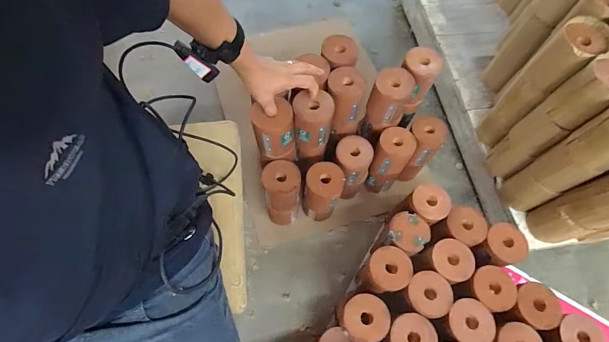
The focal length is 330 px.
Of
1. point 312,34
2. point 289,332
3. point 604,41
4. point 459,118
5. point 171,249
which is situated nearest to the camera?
point 171,249

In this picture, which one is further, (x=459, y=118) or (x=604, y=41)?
(x=459, y=118)

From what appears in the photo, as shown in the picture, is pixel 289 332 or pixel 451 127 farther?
pixel 451 127

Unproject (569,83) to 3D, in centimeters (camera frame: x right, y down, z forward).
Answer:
(45.3, -15.1, 57.2)

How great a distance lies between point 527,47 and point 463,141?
0.871ft

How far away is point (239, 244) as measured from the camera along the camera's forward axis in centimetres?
60.1

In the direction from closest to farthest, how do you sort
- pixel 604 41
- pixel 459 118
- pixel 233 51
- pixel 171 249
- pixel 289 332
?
pixel 171 249 < pixel 233 51 < pixel 604 41 < pixel 289 332 < pixel 459 118

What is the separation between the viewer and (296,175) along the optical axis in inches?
26.61

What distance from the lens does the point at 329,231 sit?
2.725ft

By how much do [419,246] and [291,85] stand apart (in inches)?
15.03

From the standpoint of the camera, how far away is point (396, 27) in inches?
46.06

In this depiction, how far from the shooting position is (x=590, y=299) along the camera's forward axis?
2.604ft

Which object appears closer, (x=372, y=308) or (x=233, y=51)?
(x=233, y=51)

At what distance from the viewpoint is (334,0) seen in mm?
1163

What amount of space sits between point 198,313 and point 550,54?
72.7cm

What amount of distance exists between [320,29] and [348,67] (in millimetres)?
518

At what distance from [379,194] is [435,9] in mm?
628

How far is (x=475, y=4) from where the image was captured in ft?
3.467

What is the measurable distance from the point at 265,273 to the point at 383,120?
0.442 metres

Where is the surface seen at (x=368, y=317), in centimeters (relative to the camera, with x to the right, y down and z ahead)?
(11.0, 25.4, 57.8)

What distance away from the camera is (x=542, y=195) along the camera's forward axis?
68.4cm

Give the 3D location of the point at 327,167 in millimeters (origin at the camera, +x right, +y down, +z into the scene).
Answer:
(46, -7, 681)

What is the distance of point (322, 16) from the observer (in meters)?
1.221
